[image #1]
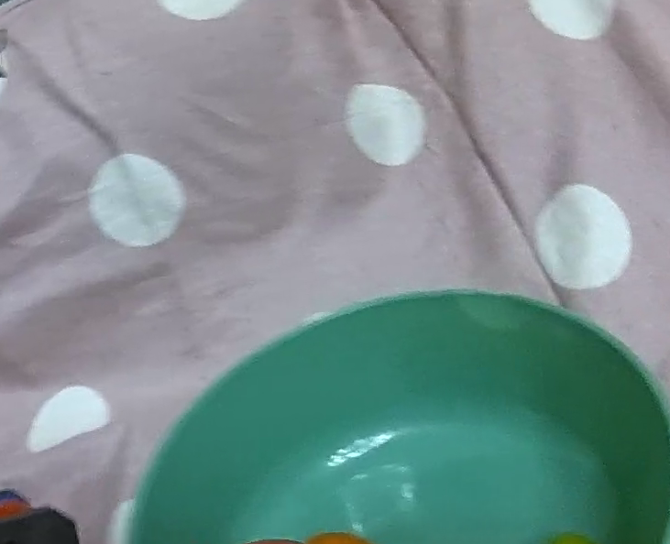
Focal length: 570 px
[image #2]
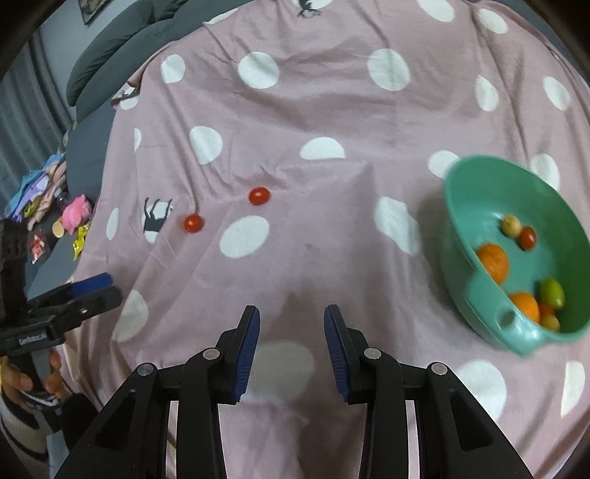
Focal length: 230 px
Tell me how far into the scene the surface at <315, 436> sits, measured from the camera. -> 4.8 inches
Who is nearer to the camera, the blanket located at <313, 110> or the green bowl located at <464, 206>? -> the green bowl
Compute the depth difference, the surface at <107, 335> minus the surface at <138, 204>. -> -4.5 inches
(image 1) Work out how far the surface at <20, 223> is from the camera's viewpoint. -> 15.0 inches
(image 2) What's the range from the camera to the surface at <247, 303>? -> 8.6 inches
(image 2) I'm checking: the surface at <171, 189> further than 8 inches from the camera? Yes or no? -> yes
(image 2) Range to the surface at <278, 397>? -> 5.0 inches
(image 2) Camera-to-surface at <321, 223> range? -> 10.3 inches
